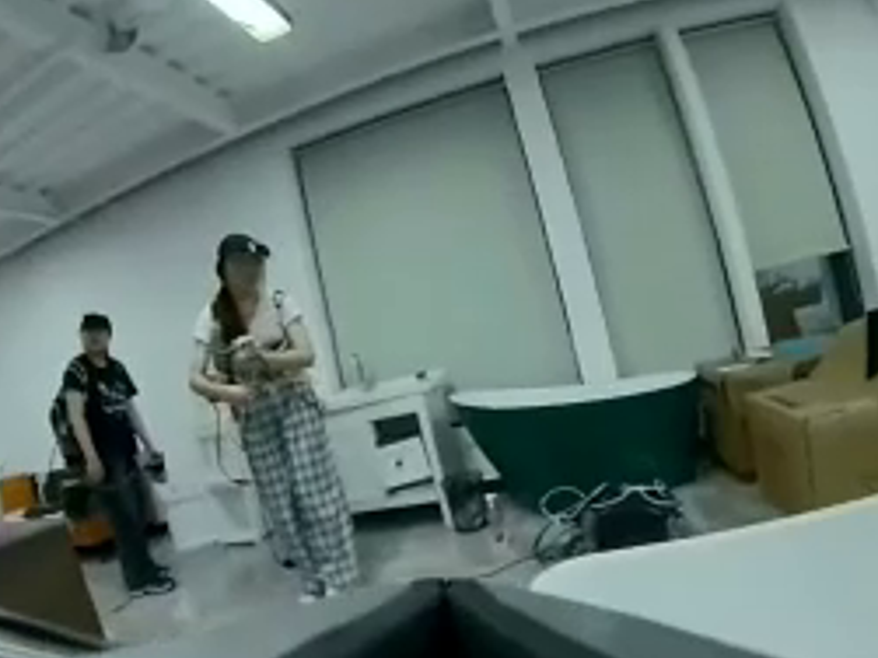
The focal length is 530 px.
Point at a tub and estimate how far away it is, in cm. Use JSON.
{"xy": [634, 428], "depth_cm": 249.3}
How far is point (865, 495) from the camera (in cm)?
145.6
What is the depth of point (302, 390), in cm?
213.9
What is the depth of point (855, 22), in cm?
268.3
